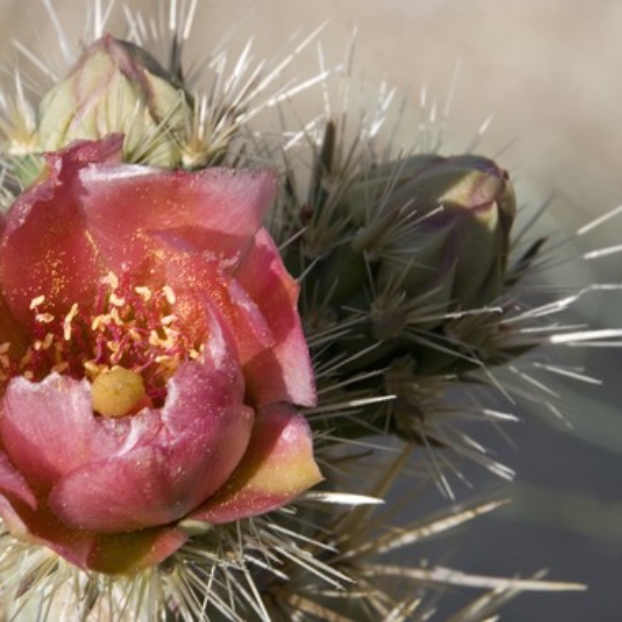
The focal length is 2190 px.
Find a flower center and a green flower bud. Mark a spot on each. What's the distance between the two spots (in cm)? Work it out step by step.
Flower center: pixel (109, 345), depth ≈ 22.0 cm
Green flower bud: pixel (432, 237), depth ≈ 23.2 cm
Offset in the image plane ≈ 3.6 cm
Depth offset = 23.2 − 22.0 = 1.2 cm
Total distance = √(offset in the image plane² + depth offset²) = √(3.6² + 1.2²) = 3.8 cm
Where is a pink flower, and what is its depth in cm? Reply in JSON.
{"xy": [118, 356], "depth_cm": 22.0}
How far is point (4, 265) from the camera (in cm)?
21.2
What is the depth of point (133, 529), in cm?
20.5
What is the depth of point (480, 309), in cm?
23.5
